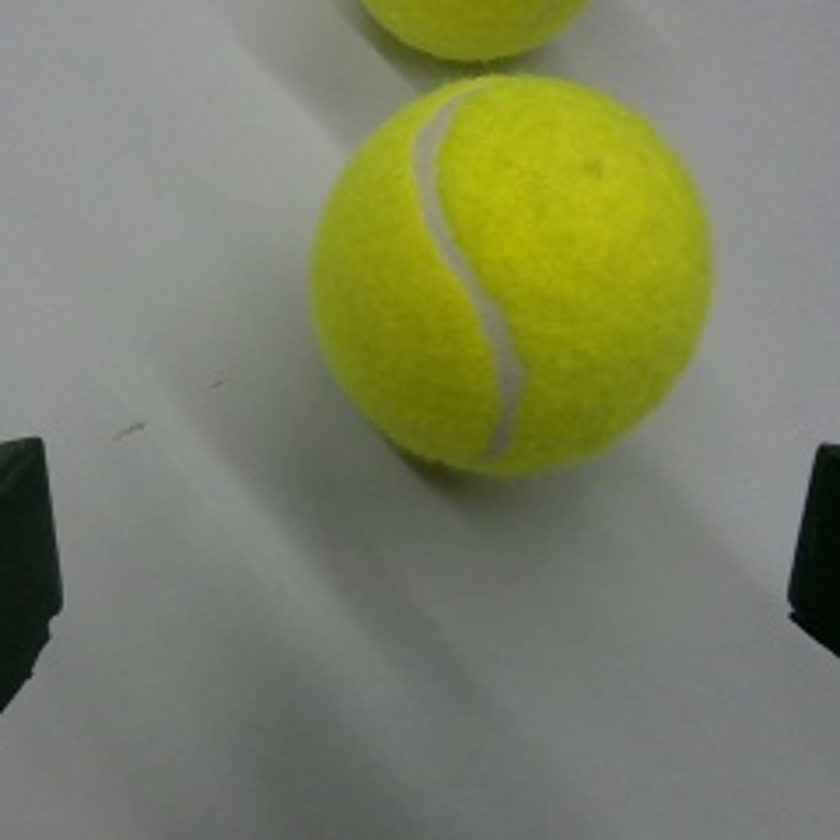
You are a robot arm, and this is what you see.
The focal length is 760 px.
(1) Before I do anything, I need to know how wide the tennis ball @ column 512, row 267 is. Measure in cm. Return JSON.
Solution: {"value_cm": 6.0}
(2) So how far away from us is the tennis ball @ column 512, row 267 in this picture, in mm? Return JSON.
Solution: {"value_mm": 101}
